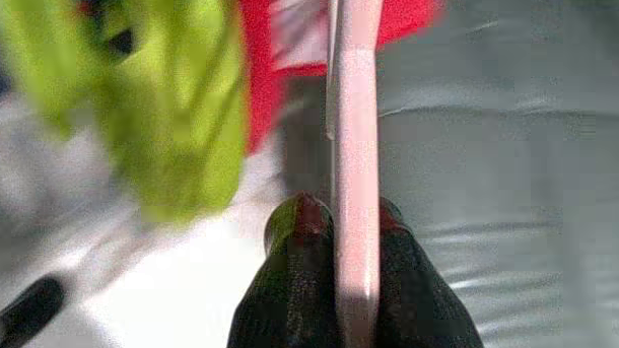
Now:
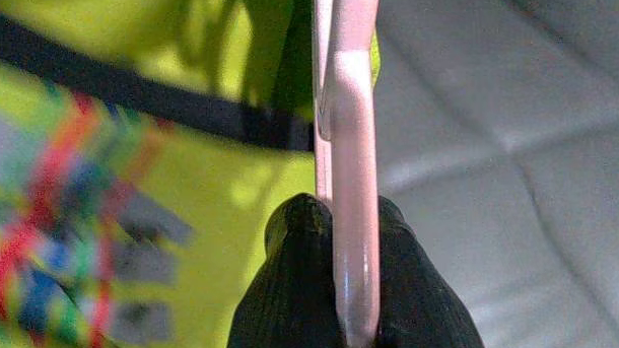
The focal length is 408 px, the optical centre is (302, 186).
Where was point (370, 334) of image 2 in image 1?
moved
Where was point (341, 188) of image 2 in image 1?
moved
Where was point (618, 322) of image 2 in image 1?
[590, 275]
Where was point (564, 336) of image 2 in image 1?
[543, 272]
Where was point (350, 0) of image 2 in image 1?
moved
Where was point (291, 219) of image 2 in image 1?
on the gripper
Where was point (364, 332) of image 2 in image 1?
moved
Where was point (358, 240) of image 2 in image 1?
moved
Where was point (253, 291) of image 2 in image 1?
on the gripper
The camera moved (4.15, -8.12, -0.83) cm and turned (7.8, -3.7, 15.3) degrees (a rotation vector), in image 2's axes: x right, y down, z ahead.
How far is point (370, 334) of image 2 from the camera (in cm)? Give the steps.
Same point in image 1: it moved, so can't triangulate
Estimated depth ≈ 6.0 cm
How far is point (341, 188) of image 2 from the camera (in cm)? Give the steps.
Same point in image 1: it moved, so can't triangulate
Estimated depth ≈ 6.2 cm
